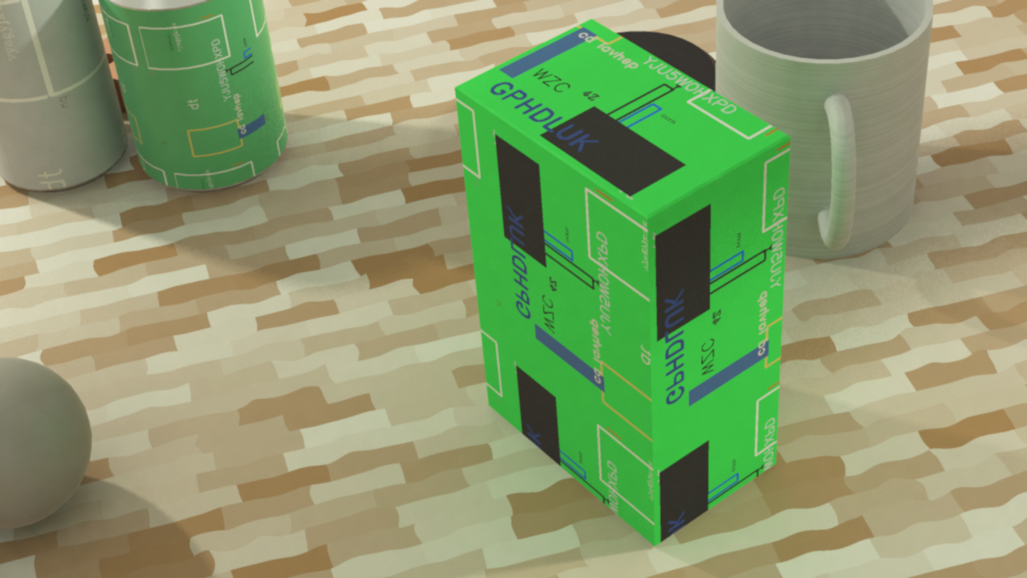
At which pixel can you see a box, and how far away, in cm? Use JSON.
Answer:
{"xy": [628, 271], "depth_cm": 58.5}

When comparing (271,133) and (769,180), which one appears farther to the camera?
(271,133)

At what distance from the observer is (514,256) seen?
0.646 m

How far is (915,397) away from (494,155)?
214mm

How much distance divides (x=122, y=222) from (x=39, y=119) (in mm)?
61

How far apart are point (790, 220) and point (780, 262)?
15.5 centimetres

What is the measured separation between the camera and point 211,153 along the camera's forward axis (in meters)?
0.832

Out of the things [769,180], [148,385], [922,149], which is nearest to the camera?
[769,180]

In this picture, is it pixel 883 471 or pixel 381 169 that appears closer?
pixel 883 471

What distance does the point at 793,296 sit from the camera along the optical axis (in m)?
0.766

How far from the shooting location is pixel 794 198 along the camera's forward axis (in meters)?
0.764

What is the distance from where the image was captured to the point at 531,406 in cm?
69.4

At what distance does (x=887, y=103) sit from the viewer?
736mm

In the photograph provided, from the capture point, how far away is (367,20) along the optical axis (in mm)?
959

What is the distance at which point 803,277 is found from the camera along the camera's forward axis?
2.543 ft

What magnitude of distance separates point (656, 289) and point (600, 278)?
27 millimetres

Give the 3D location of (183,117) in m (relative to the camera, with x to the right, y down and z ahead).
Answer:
(-0.154, -0.080, 0.818)

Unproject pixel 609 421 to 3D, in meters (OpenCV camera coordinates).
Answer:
(0.035, 0.049, 0.646)
